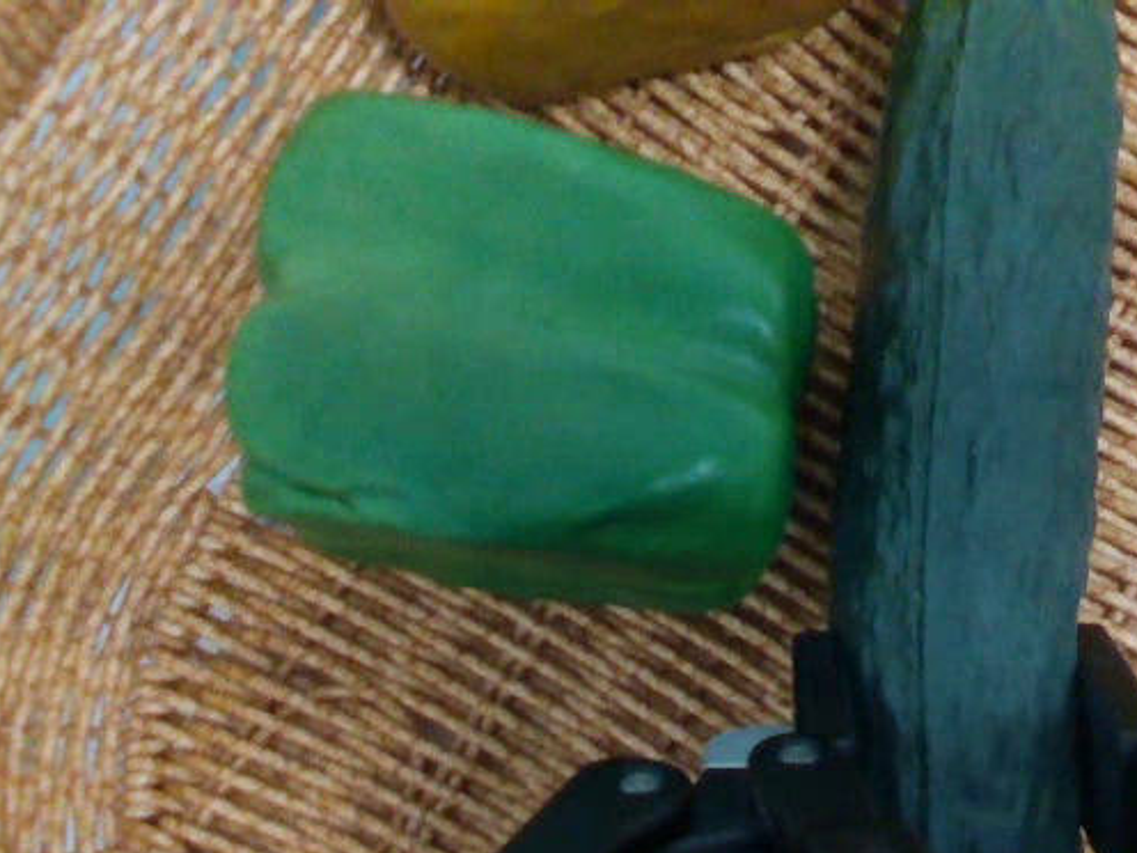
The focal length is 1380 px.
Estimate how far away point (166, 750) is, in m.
0.237
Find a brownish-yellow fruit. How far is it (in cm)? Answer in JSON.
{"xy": [578, 35], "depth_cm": 23.1}
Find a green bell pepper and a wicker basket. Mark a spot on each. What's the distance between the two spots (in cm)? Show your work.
Green bell pepper: pixel (521, 393), depth ≈ 18.9 cm
Wicker basket: pixel (292, 760), depth ≈ 23.6 cm
Difference in the image plane ≈ 7.3 cm
Depth difference = 23.6 - 18.9 = 4.7 cm
Total distance = √(difference in the image plane² + depth difference²) = √(7.3² + 4.7²) = 8.7 cm
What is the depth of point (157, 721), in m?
0.238
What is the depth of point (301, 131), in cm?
20.0
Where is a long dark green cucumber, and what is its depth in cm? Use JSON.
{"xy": [977, 434], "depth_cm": 17.6}
